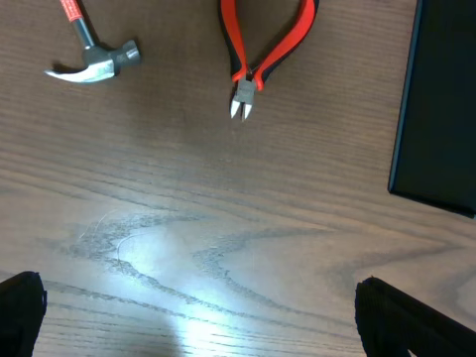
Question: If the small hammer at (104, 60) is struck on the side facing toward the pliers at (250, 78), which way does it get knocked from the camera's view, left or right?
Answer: left

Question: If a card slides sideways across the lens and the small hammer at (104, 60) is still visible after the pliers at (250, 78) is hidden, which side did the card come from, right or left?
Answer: right

